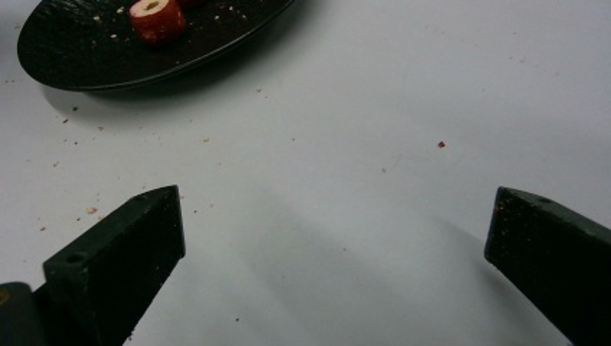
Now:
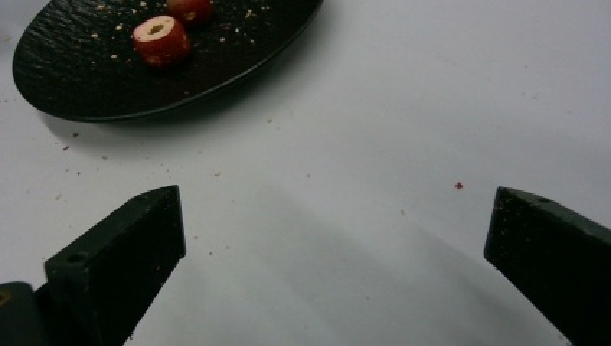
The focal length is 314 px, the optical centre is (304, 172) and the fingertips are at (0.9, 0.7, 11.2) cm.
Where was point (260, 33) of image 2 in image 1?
[252, 9]
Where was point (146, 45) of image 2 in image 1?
[141, 20]
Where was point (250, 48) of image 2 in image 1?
[241, 22]
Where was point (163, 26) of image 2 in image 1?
[158, 3]
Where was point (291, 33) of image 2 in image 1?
[281, 5]
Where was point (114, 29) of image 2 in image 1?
[115, 12]
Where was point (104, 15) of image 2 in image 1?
out of view
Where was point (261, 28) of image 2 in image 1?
[254, 5]
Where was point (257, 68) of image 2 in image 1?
[246, 37]
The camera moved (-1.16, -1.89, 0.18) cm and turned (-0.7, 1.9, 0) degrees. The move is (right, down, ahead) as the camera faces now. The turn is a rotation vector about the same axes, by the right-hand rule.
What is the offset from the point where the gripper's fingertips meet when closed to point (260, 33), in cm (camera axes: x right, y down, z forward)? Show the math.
In image 1: (252, 9)
Lens distortion: small
With the camera's turn undone = (252, 9) rotated by (0.7, -1.9, 0) degrees = (241, 3)
Disparity in y = 3 - 33 = -30 px
Pixels from centre = 3 - 172 = -169 px
Depth = (focal length · move down - pixels from centre · move ahead) / disparity = (314 · (-1.89) - (-169) · 0.18) / (-30) = (-593.46 - (-30.42)) / (-30) = -563.04 / (-30) = 18.8 cm
Right of the camera = (x - centre x) · depth / focal length = (260 - 304) · 18.8 / 314 = -2.6 cm
Down from the camera = (y - centre y) · depth / focal length = (33 - 172) · 18.8 / 314 = -8.3 cm
From the fingertips = (right, down, depth) - fingertips = (-2.6, -8.3, 18.8) - (0.9, 0.7, 11.2) = (-3.5, -9.0, 7.6) cm
If I closed now, would that point be between the fingertips? no
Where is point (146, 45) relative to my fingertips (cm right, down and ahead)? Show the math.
In image 1: (141, 20)
Lens distortion: small
With the camera's turn undone = (141, 20) rotated by (0.7, -1.9, 0) degrees = (126, 12)
Disparity in y = 12 - 45 = -33 px
Pixels from centre = 12 - 172 = -160 px
Depth = (focal length · move down - pixels from centre · move ahead) / disparity = (314 · (-1.89) - (-160) · 0.18) / (-33) = (-593.46 - (-28.8)) / (-33) = -564.66 / (-33) = 17.1 cm
Right of the camera = (x - centre x) · depth / focal length = (146 - 304) · 17.1 / 314 = -8.6 cm
Down from the camera = (y - centre y) · depth / focal length = (45 - 172) · 17.1 / 314 = -6.9 cm
From the fingertips = (right, down, depth) - fingertips = (-8.6, -6.9, 17.1) - (0.9, 0.7, 11.2) = (-9.5, -7.6, 5.9) cm
If I closed now, would that point be between the fingertips? no
